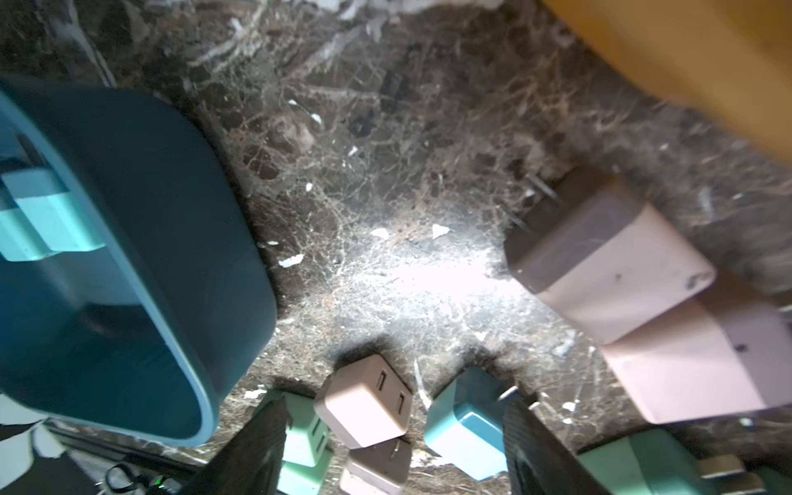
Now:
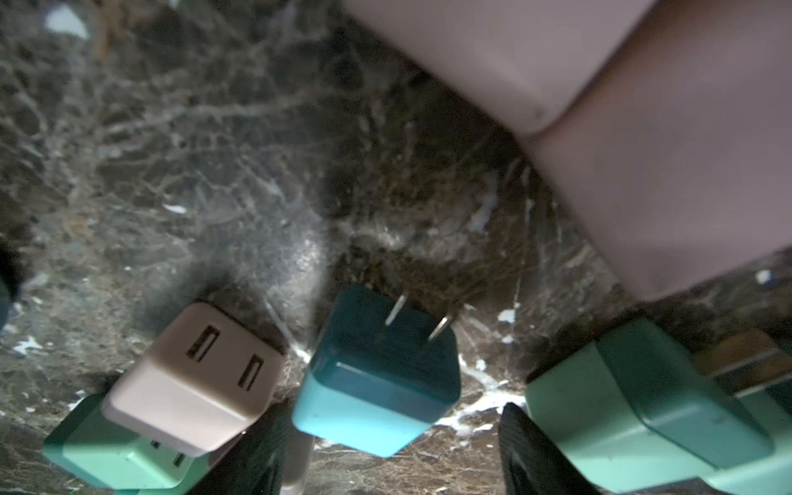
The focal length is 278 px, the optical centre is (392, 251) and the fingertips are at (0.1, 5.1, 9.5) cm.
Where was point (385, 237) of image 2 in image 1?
[502, 346]
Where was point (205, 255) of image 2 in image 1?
[391, 331]
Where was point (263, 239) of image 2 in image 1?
[430, 331]
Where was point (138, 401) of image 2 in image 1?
[343, 405]
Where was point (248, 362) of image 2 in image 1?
[398, 396]
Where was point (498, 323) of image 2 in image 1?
[562, 409]
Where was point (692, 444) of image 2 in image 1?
out of view
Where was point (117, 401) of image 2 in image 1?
[329, 403]
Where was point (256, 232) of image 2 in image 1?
[428, 327]
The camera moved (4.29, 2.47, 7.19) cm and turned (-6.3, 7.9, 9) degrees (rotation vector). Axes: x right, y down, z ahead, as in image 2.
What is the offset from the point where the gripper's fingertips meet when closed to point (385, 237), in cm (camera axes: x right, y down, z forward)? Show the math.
In image 1: (502, 346)
Lens distortion: small
Without the rotation = (502, 346) rotated by (6.3, -7.9, -9) degrees = (468, 296)
Disparity in x = 468 - 385 = 83 px
Pixels from centre = 468 - 392 = 76 px
Depth = (focal length × move right - pixels from centre × move ahead) / disparity = (278 × 4.29 - 76 × 7.19) / 83 = (1192.62 - 546.44) / 83 = 646.18 / 83 = 7.8 cm
Right of the camera = (x - centre x) × depth / focal length = (385 - 392) × 7.8 / 278 = -0.2 cm
Down from the camera = (y - centre y) × depth / focal length = (237 - 251) × 7.8 / 278 = -0.4 cm
From the fingertips = (right, down, depth) - fingertips = (-0.2, -0.4, 7.8) - (0.1, 5.1, 9.5) = (-0.3, -5.5, -1.7) cm
Between the fingers? no
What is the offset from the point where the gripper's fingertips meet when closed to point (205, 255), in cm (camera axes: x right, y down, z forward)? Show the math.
In image 1: (391, 331)
Lens distortion: small
Without the rotation = (391, 331) rotated by (6.3, -7.9, -9) degrees = (363, 301)
Disparity in x = 363 - 205 = 158 px
Pixels from centre = 363 - 392 = -29 px
Depth = (focal length × move right - pixels from centre × move ahead) / disparity = (278 × 4.29 - (-29) × 7.19) / 158 = (1192.62 - (-208.51)) / 158 = 1401.13 / 158 = 8.9 cm
Right of the camera = (x - centre x) × depth / focal length = (205 - 392) × 8.9 / 278 = -6.0 cm
Down from the camera = (y - centre y) × depth / focal length = (255 - 251) × 8.9 / 278 = 0.1 cm
From the fingertips = (right, down, depth) - fingertips = (-6.0, 0.1, 8.9) - (0.1, 5.1, 9.5) = (-6.1, -5.0, -0.6) cm
Between the fingers? no
